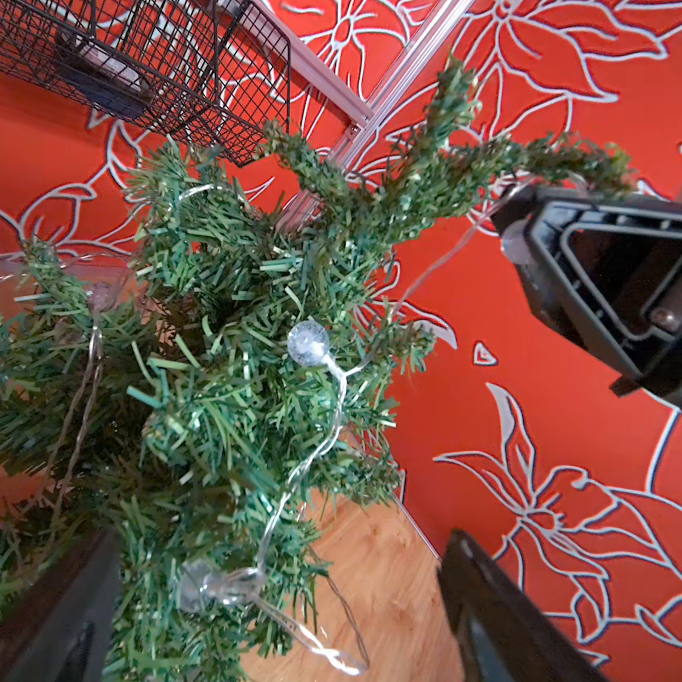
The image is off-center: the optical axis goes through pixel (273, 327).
> How far is the tree from the fingertips along the camera's axes (x right, y down, z forward)? Express x, y, z in mm as the signed offset from the fingertips to it.
(-26, -20, 41)
> What is the vector from the point where the gripper's fingertips close together to the bulb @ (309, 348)? Camera axes: x right, y down, z forward. Unit: mm.
(11, -40, 65)
